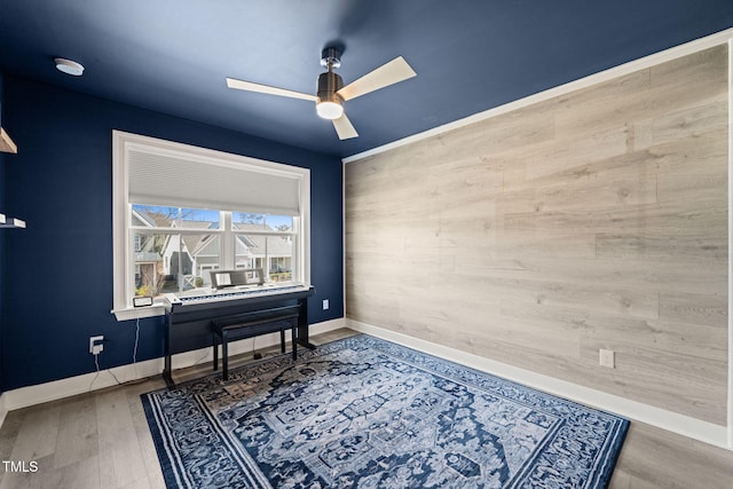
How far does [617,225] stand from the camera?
7.28 feet

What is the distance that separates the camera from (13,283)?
231 centimetres

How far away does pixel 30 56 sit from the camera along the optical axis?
2057mm

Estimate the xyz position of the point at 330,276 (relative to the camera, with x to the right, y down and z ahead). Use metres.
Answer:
(-0.52, 0.47, 4.40)

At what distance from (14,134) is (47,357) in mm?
1759

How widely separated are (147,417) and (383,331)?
2525 millimetres

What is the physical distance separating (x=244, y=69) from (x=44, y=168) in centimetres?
184

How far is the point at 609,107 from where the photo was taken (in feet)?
7.40

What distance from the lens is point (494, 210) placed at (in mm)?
2891

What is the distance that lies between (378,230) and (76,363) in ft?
10.6

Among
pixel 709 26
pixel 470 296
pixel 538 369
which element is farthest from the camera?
pixel 470 296

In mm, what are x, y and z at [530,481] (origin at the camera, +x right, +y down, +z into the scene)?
(864, 1247, 1595)

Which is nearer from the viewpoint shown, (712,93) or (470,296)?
(712,93)

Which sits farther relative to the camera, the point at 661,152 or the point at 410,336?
the point at 410,336

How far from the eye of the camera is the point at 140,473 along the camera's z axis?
65.1 inches

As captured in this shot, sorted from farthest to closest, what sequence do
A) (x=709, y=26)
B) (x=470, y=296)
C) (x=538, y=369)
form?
(x=470, y=296) > (x=538, y=369) > (x=709, y=26)

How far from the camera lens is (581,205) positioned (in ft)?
7.82

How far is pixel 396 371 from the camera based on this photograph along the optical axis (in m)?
2.94

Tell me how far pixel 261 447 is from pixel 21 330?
2153 mm

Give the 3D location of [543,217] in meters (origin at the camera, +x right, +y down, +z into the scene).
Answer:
(1.50, -0.23, 2.57)

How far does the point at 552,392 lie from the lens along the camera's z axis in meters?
2.49

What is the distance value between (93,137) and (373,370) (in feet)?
10.8
